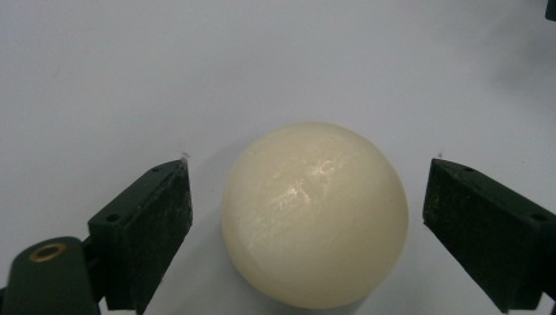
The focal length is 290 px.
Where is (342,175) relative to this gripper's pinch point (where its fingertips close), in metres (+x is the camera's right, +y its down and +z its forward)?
(0.013, -0.001, -0.015)

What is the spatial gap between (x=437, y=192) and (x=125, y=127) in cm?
14.1

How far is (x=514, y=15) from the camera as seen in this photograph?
197 mm

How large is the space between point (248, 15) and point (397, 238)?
16.1 cm

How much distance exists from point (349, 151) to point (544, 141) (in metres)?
0.129

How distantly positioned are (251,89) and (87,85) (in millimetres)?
89

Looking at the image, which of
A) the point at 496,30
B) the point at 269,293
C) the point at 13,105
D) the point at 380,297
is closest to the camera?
the point at 269,293

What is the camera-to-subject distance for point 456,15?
0.195 m

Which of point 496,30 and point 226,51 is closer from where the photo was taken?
point 226,51

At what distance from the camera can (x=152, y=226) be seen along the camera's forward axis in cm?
7.2

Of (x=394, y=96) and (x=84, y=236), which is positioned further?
(x=394, y=96)

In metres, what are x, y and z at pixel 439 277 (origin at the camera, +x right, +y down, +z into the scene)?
(0.069, 0.051, 0.120)

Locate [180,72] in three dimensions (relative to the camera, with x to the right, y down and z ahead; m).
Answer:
(-0.056, -0.048, 0.161)

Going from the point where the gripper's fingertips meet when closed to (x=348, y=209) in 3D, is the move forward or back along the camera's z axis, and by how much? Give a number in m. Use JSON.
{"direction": "back", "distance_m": 0.020}

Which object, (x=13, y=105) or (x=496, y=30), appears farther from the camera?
(x=496, y=30)

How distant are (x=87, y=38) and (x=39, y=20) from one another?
0.034m

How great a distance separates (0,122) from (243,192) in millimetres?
139

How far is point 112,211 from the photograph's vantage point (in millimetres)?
65

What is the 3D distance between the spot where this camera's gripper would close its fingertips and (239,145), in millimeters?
44

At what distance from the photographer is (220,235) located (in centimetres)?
12.3

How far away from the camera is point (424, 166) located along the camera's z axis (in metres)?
0.143

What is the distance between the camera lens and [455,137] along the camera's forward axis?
15.2 cm

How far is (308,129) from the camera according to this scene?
10.9cm

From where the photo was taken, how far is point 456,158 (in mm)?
146

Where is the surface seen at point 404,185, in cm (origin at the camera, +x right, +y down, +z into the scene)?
(6.2, 1.4, 13.9)

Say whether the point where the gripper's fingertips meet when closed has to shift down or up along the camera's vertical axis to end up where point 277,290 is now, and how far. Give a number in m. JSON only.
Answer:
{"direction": "down", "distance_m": 0.034}

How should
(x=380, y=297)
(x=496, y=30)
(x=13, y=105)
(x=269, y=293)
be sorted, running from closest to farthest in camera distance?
(x=269, y=293) → (x=380, y=297) → (x=13, y=105) → (x=496, y=30)
